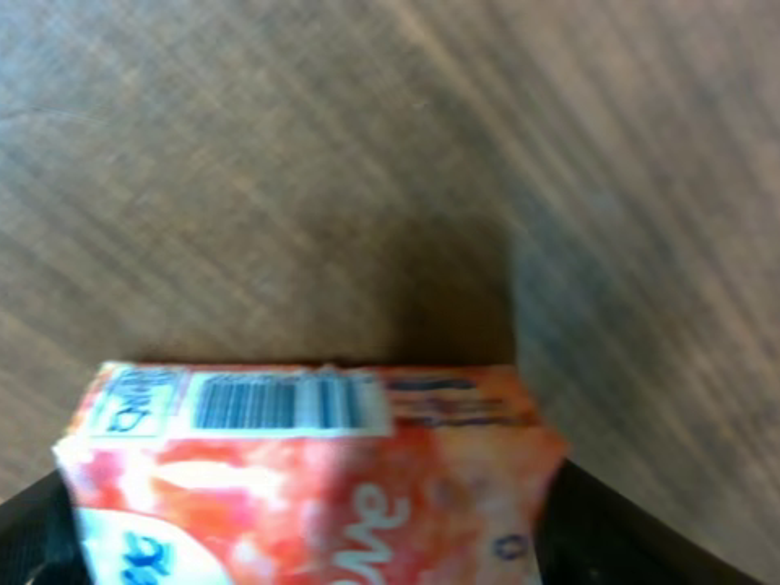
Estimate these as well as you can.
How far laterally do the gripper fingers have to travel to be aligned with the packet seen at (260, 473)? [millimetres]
Looks like 7 mm to the left.
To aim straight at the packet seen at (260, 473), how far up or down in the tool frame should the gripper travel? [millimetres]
19 mm up relative to the gripper axis.
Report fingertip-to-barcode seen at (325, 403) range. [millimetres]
Approximately 23 mm.
